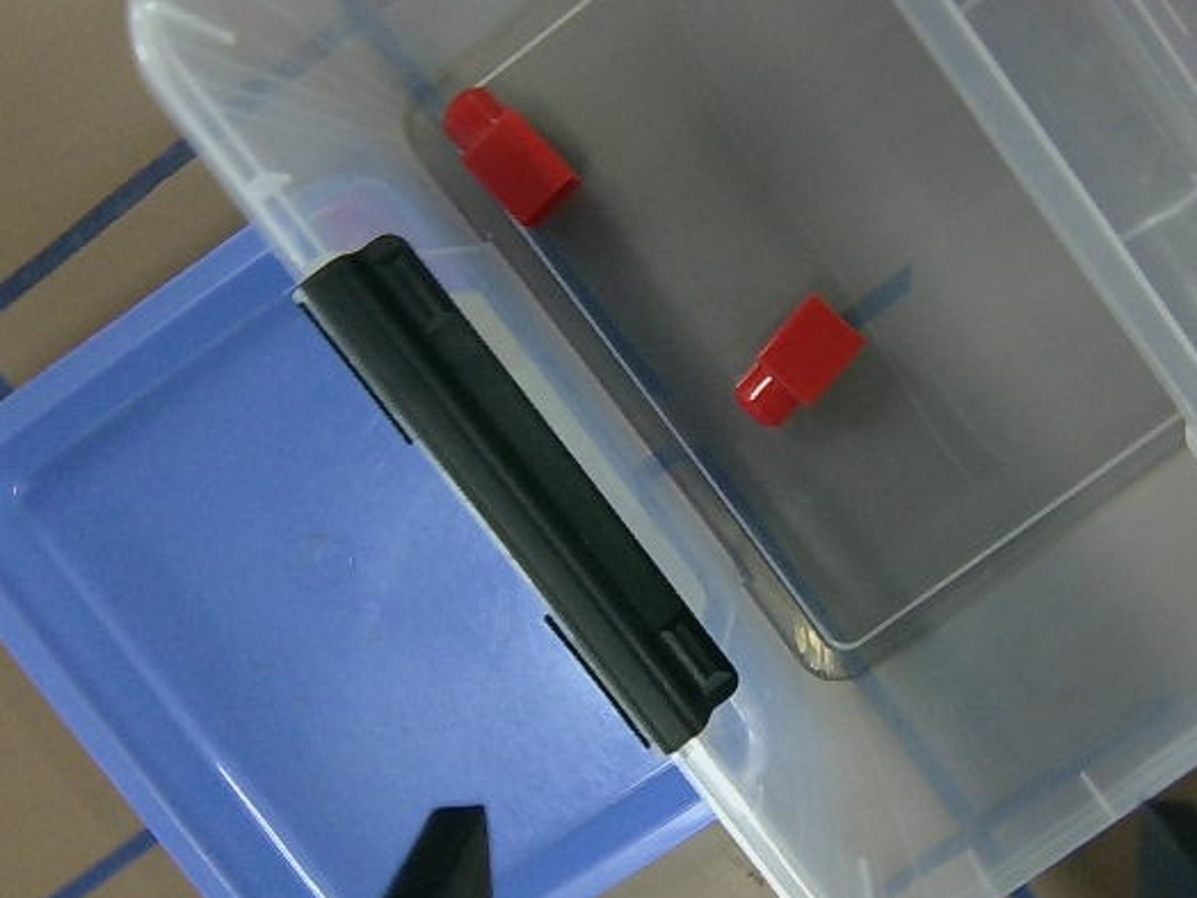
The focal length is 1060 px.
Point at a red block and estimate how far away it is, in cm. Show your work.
Location: (519, 167)
Endpoints: (454, 98), (554, 205)
Apparent size = √((554 − 454)² + (205 − 98)²) = 146 px
True size ≈ 6.0 cm
Distance from the camera = focal length × true size ÷ apparent size = 1060 × 6.0 ÷ 146 = 43.6 cm
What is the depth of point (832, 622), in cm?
50.0
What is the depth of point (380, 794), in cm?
50.8
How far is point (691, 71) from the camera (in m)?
0.47
